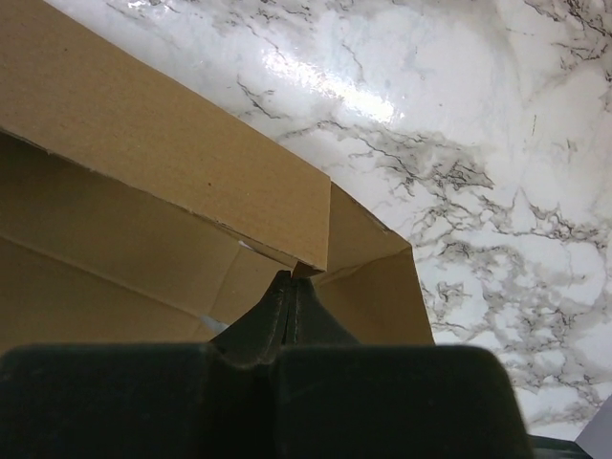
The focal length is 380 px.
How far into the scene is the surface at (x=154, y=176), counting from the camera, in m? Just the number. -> 0.104
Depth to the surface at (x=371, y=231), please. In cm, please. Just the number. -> 21.9
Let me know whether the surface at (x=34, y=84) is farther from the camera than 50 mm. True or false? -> true
